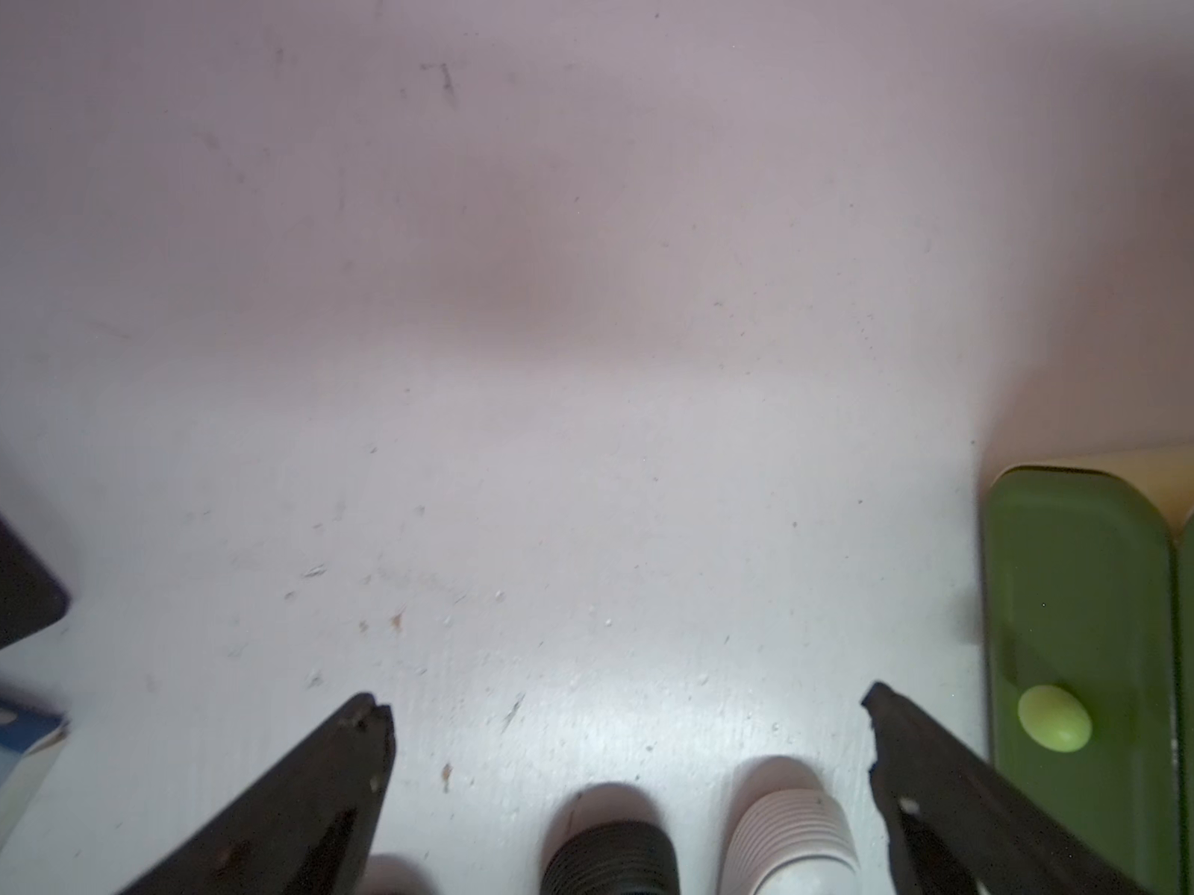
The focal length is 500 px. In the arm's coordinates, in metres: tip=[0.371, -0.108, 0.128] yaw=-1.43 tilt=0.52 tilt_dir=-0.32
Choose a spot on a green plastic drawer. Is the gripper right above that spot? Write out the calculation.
Green plastic drawer: pixel (1077, 538)
Going straight down, the gripper lands at: (552, 569)
Offset right in the picture ≈ 0.213 m
Offset up in the picture ≈ 0.011 m
Picture right, in the arm's axes = (cos(yaw), sin(yaw)) = (cos(-1.43), sin(-1.43)) = (0.140, -0.990)
Picture up, in the arm's axes = (-sin(yaw), cos(yaw)) = (0.990, 0.140)
Move = offset right · picture right + offset up · picture up = 0.213 · (0.140, -0.990) + 0.011 · (0.990, 0.140) = (0.041, -0.209) m
Target = tip + move = (0.371, -0.108) + (0.041, -0.209) = (0.412, -0.317) m
Length of the move = √(0.041² + (-0.209)²) = 0.213 m
Lined up (within 0.02 m)? 0.213 ≥ 0.02, so no
